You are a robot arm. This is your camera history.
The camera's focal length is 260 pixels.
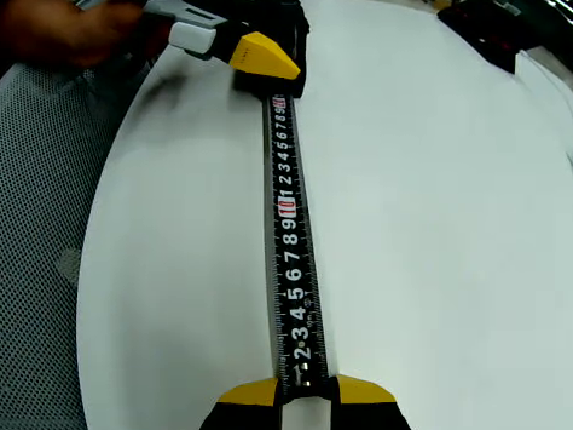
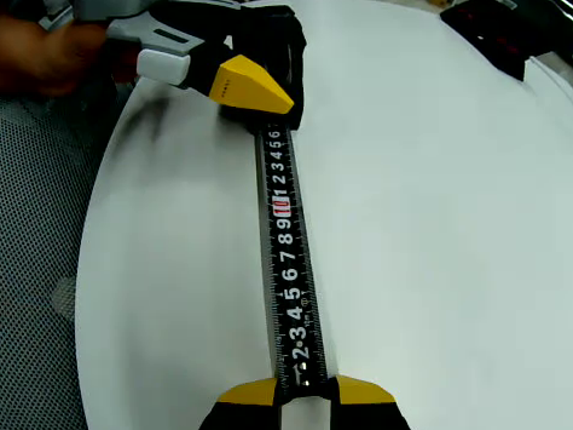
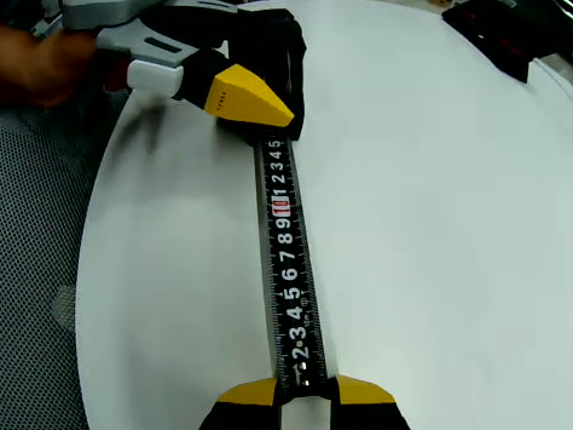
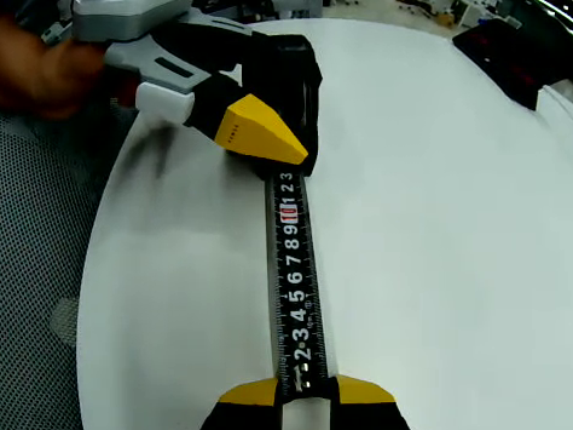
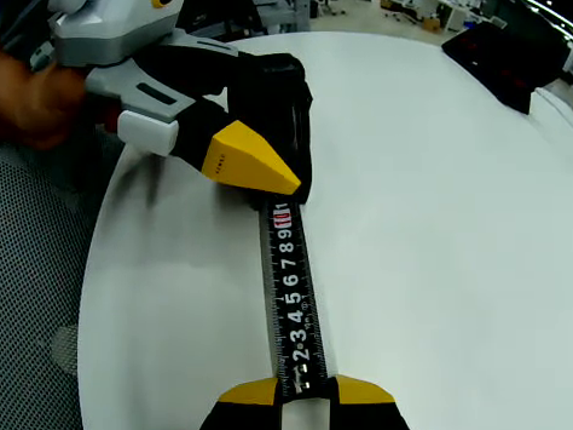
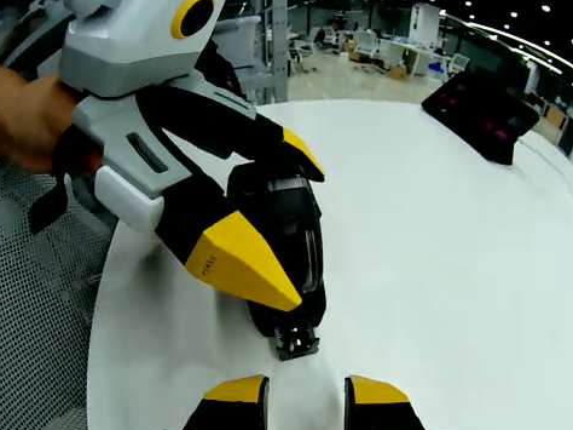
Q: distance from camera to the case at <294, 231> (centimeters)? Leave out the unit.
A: 12.0
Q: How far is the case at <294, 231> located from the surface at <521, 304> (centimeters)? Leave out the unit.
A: 21.4
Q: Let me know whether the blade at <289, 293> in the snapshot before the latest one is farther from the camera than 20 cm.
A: no
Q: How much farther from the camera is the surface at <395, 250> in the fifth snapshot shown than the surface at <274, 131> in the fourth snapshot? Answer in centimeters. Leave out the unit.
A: 2.3
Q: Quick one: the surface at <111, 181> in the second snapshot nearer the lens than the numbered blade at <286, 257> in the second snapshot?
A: no
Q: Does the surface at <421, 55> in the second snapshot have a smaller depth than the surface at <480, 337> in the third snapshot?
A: no
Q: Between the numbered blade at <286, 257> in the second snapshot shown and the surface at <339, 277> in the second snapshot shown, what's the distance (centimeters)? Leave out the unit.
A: 3.6
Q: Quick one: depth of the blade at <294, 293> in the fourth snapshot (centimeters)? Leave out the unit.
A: 11.7
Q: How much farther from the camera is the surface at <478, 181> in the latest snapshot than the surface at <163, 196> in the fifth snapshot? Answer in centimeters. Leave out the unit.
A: 7.0
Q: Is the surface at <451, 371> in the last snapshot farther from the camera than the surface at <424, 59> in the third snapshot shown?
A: no
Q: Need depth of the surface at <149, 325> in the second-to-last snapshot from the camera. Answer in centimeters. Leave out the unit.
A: 13.8
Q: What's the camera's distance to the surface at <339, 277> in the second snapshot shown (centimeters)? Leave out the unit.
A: 13.9
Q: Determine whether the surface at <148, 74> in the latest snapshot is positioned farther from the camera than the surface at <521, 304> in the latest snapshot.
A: no
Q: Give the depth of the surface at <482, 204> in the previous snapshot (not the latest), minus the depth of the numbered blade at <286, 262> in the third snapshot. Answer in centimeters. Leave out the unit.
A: 4.5
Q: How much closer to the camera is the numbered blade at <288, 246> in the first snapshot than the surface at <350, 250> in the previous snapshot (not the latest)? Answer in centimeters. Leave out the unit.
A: 2.8
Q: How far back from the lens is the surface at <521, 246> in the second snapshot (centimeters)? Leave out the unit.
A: 13.8
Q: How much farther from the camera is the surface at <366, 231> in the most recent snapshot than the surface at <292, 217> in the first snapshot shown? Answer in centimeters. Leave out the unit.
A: 7.6
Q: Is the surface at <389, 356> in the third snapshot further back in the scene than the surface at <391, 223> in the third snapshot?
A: no
